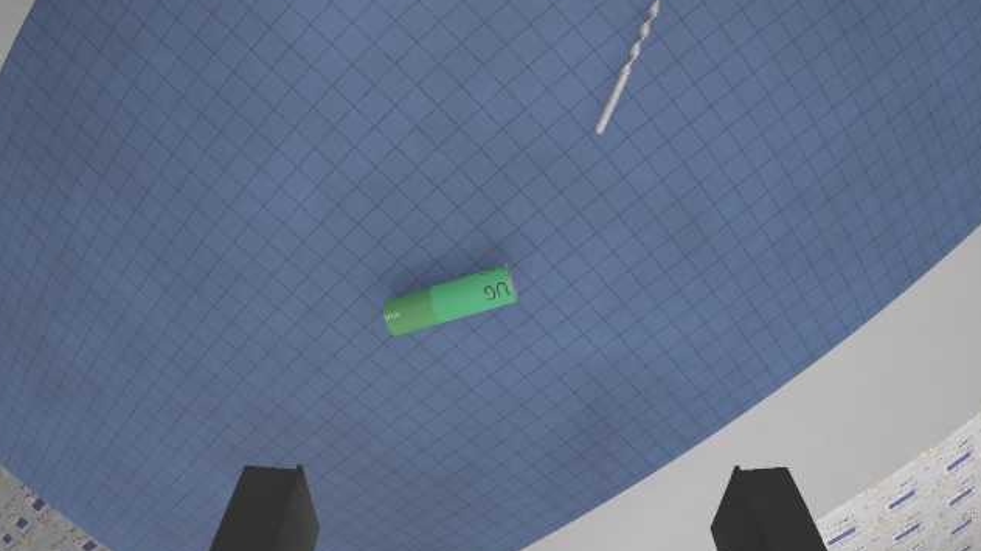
<question>What is the distance between the camera and the battery in m?</question>
<answer>About 0.214 m</answer>
<question>What is the distance between the camera and the drill bit in m?</question>
<answer>About 0.181 m</answer>
<question>What is the distance between the camera and the spot at x=140, y=391 in m?</question>
<answer>About 0.256 m</answer>
<question>What is the distance between the camera and the spot at x=222, y=163 in m?</question>
<answer>About 0.200 m</answer>
<question>What is the distance between the camera and the spot at x=154, y=304 in m?</question>
<answer>About 0.231 m</answer>
<question>Is the battery rightward of where the gripper currently is? (yes/no)</question>
<answer>No</answer>
<question>how far left right up down to get on the drill bit
I need it in m.</question>
<answer>0.039 m to the right, 0.082 m up</answer>
<question>The spot at x=140, y=391 is on the left or the right of the end effector?</question>
<answer>Left</answer>
